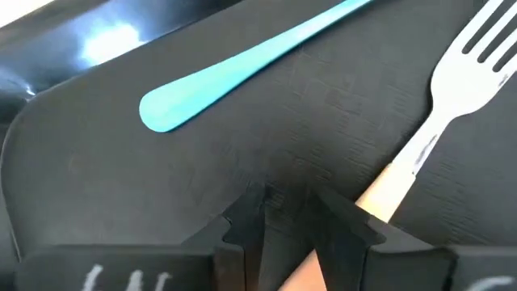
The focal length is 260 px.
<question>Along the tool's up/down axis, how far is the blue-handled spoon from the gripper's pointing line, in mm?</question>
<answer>up by 32 mm</answer>
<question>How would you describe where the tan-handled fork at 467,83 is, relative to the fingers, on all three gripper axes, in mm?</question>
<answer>right by 71 mm, up by 43 mm, forward by 8 mm</answer>
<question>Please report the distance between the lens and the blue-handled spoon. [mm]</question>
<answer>120 mm</answer>
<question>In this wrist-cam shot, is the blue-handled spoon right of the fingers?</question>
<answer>no</answer>
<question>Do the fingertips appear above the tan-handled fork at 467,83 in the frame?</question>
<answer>no</answer>
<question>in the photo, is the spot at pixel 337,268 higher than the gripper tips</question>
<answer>no</answer>
